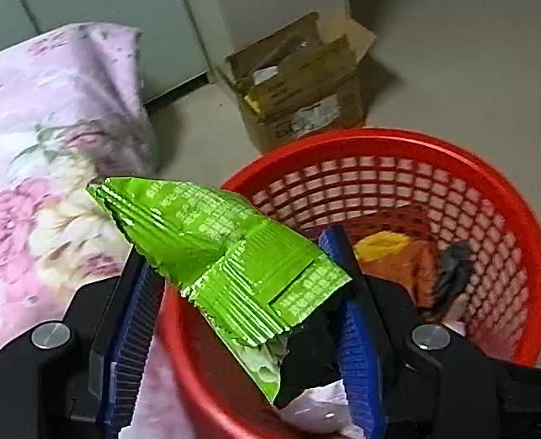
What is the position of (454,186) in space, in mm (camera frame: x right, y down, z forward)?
(113, -17, 297)

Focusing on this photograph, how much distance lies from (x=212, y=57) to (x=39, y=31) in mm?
466

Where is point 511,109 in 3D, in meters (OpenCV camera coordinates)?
(0.606, -0.250, 1.144)

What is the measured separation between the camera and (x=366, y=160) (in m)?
0.320

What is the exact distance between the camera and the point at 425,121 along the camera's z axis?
118.7cm

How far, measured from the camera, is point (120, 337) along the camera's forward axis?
8.3 centimetres

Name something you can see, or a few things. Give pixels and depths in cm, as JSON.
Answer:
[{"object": "cardboard box", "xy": [304, 82], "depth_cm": 104.7}]

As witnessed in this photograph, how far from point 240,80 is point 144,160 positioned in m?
0.753

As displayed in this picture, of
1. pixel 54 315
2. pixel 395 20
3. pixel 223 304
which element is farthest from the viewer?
pixel 395 20

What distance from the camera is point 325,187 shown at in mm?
336

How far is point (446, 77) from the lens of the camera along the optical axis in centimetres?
125.6

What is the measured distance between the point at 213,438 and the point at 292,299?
180 millimetres

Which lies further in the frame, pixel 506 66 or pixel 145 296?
pixel 506 66

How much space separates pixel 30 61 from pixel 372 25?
125.1 centimetres

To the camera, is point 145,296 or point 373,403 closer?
point 373,403

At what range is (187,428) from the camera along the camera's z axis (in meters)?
0.230

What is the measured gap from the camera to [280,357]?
9.5 cm

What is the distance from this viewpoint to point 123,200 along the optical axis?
105mm
